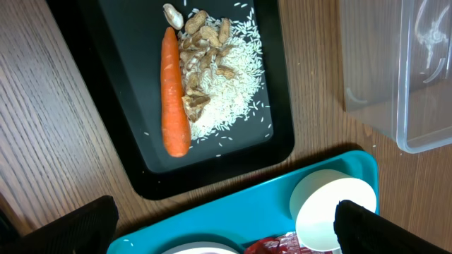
- Hooking the black tray at (111, 28) and towing it leftward across the picture would take it which way, away from the centre or toward the centre?
- Away from the centre
- If air were blown at the black tray at (111, 28) from the photo's middle outward, which way would the black tray at (111, 28) be pushed, left or right?
- Left
